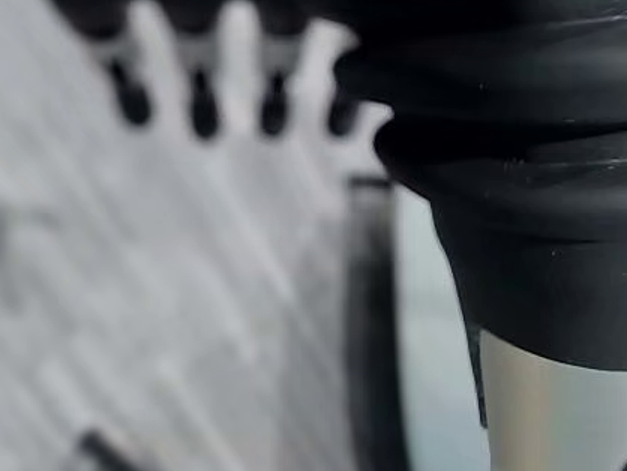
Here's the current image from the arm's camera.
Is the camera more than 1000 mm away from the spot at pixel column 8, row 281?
No
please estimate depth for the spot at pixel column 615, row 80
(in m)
About 0.064 m
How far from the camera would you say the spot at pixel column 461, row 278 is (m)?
About 0.105 m
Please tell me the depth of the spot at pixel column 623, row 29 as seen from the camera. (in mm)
About 64 mm
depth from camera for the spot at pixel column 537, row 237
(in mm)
About 85 mm
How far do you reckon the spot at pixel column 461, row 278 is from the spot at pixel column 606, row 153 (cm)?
About 3.9 cm
